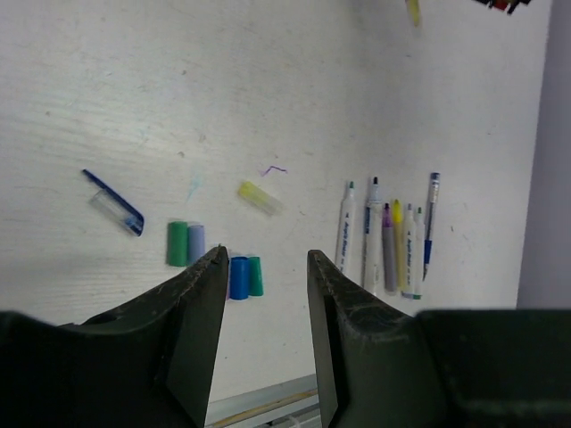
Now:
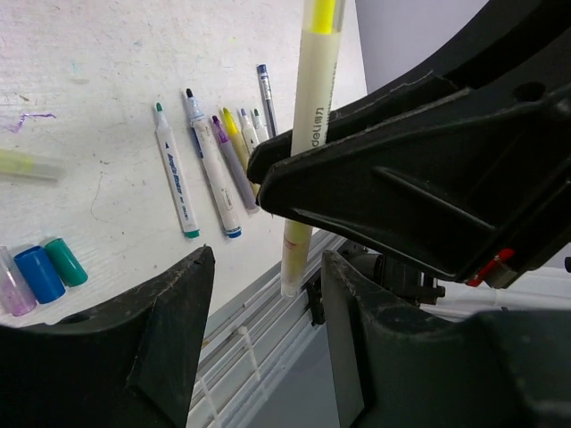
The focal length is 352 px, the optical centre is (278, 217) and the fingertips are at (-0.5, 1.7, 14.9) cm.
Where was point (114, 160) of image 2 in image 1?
[308, 213]
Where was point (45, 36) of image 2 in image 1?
[302, 120]
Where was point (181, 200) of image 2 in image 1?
[342, 261]
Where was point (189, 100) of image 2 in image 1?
[373, 186]
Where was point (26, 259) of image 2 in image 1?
[237, 263]
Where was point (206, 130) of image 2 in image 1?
[379, 213]
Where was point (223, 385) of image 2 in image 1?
out of view
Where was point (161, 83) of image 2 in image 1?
[358, 168]
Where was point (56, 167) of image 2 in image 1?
[273, 206]
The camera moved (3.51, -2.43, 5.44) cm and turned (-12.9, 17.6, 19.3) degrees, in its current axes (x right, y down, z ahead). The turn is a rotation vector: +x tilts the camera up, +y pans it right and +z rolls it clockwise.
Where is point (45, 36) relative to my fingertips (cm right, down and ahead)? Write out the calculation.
Same point in image 1: (302, 120)
Lens distortion: small
With the camera's turn undone = (302, 120) rotated by (12.9, -17.6, -19.3) degrees = (137, 39)
Disparity in x = 137 - 45 = 92 px
Pixels from centre = 137 - 278 = -141 px
Depth = (focal length × move right - pixels from centre × move ahead) / disparity = (352 × 3.51 - (-141) × 5.44) / 92 = (1235.52 - (-767.04)) / 92 = 2002.56 / 92 = 21.8 cm
Right of the camera ≈ -14.7 cm
Down from the camera ≈ -11.4 cm
Offset = (right, down, depth) - fingertips = (-14.7, -11.4, 21.8) - (-0.5, 1.7, 14.9) = (-14.2, -13.1, 6.9) cm
If I closed now, would that point be between the fingertips? no
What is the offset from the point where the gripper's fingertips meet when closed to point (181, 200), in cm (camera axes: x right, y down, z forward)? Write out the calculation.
Same point in image 1: (342, 261)
Lens distortion: small
With the camera's turn undone = (342, 261) rotated by (12.9, -17.6, -19.3) degrees = (232, 177)
Disparity in x = 232 - 181 = 51 px
Pixels from centre = 232 - 278 = -46 px
Depth = (focal length × move right - pixels from centre × move ahead) / disparity = (352 × 3.51 - (-46) × 5.44) / 51 = (1235.52 - (-250.24)) / 51 = 1485.76 / 51 = 29.1 cm
Right of the camera = (x - centre x) × depth / focal length = (181 - 278) × 29.1 / 352 = -8.0 cm
Down from the camera = (y - centre y) × depth / focal length = (200 - 217) × 29.1 / 352 = -1.4 cm
Offset = (right, down, depth) - fingertips = (-8.0, -1.4, 29.1) - (-0.5, 1.7, 14.9) = (-7.5, -3.1, 14.2) cm
If I closed now, would that point be between the fingertips? no
